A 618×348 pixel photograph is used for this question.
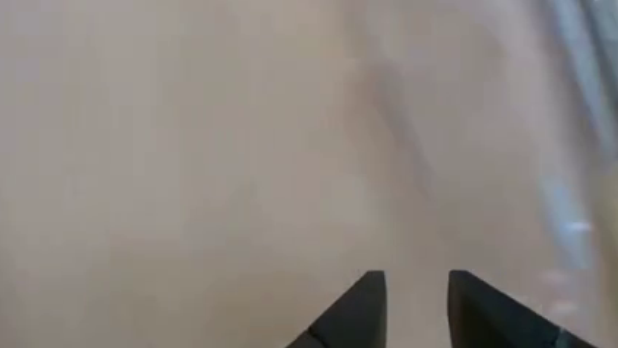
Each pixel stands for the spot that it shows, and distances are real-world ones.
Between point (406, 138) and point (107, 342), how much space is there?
0.391ft

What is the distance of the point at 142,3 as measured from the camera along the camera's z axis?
15.9cm

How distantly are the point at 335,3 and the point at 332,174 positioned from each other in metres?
0.06

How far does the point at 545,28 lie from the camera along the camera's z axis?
8.23 inches

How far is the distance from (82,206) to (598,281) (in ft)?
0.66

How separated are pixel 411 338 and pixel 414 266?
2.6 cm

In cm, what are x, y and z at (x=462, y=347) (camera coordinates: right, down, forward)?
(3.0, 3.4, 8.7)

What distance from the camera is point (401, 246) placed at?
0.17 meters

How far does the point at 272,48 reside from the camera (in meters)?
0.17

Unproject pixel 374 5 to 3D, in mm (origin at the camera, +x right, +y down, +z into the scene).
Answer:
(26, -65, 185)

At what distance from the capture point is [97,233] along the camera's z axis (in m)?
0.14

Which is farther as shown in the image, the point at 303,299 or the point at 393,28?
the point at 393,28

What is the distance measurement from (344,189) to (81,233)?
8.2cm

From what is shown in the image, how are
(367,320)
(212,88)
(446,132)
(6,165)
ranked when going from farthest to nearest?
(446,132) → (212,88) → (6,165) → (367,320)

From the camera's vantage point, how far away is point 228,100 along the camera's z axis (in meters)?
0.16

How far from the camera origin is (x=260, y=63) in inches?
6.57

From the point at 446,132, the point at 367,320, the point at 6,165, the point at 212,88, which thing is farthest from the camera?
the point at 446,132

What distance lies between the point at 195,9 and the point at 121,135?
1.89 inches

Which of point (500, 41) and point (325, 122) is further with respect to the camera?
point (500, 41)

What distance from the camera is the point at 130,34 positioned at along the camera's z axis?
0.512ft

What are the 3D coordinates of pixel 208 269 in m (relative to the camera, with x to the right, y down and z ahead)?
(-0.030, 0.030, 0.149)

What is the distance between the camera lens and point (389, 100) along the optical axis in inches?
7.07

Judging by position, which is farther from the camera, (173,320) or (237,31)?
(237,31)
